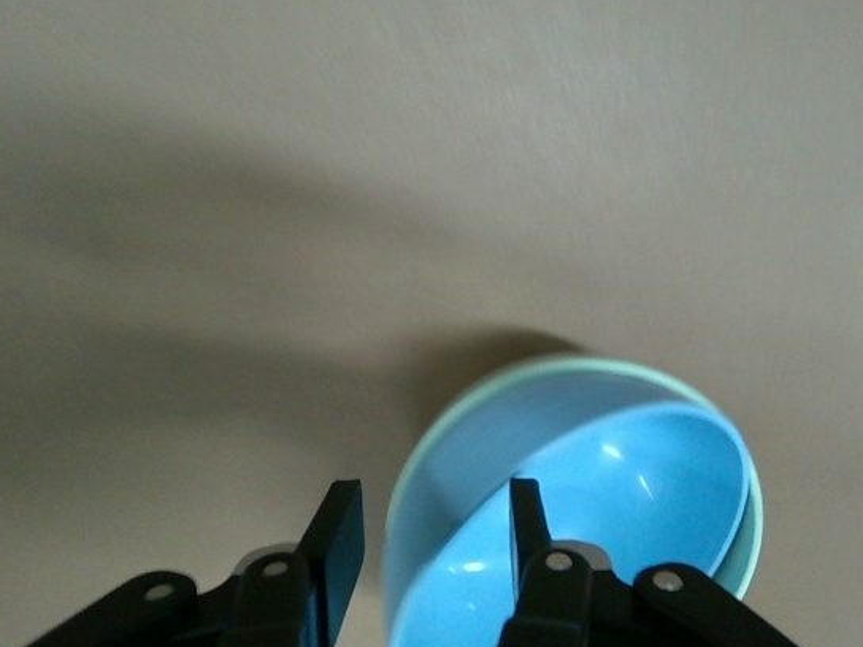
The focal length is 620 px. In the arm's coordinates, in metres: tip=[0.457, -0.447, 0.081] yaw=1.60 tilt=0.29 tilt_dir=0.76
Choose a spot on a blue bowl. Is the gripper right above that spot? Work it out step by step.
Blue bowl: pixel (629, 495)
Where the gripper would land: (406, 375)
Offset right in the image ≈ 0.087 m
Offset up in the image ≈ -0.054 m
Image right, in the arm's axes = (cos(yaw), sin(yaw)) = (cos(1.60), sin(1.60)) = (-0.029, 1.000)
Image up, in the arm's axes = (-sin(yaw), cos(yaw)) = (-1.000, -0.029)
Move = offset right * image right + offset up * image up = 0.087 * (-0.029, 1.000) + (-0.054) * (-1.000, -0.029) = (0.051, 0.089) m
Target = tip + move = (0.457, -0.447) + (0.051, 0.089) = (0.508, -0.358) m
Distance to move = sqrt(0.051^2 + 0.089^2) = 0.103 m
Lined up (within 0.02 m)? 0.103 >= 0.02, so no
